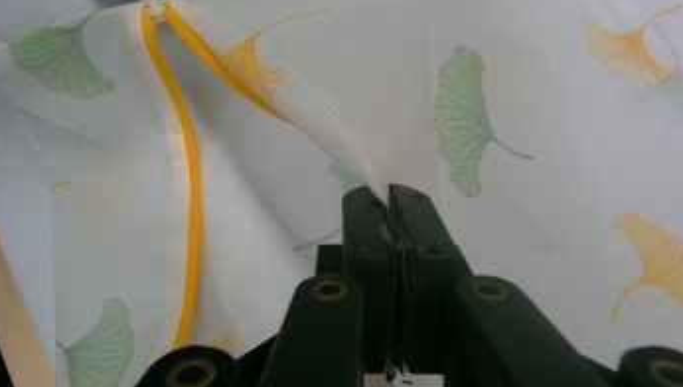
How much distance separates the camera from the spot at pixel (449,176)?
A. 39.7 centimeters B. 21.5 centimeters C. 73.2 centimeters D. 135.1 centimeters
B
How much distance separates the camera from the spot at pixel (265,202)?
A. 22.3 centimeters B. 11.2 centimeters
A
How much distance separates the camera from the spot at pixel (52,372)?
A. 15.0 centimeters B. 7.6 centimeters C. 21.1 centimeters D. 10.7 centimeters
C
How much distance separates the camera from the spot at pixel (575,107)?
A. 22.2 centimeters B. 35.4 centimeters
A
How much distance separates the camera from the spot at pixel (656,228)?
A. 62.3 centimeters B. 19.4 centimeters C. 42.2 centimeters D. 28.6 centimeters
B
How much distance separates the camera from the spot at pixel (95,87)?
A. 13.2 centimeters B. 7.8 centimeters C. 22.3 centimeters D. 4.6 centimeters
C
